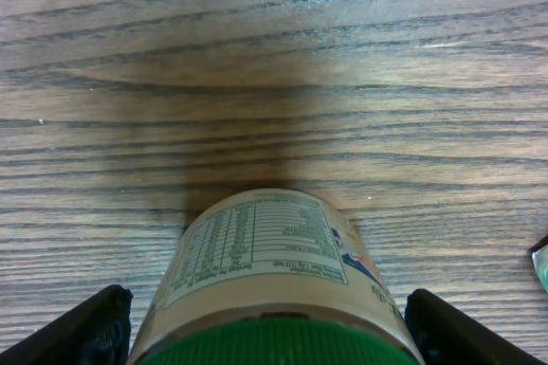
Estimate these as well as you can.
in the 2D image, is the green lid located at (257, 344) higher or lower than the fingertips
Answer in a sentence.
The green lid located at (257, 344) is lower in the 2D image.
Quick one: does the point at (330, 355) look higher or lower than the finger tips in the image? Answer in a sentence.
In the image, the point at (330, 355) appears lower than the finger tips.
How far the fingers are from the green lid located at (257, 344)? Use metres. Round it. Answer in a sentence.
That's about 0.04 m.
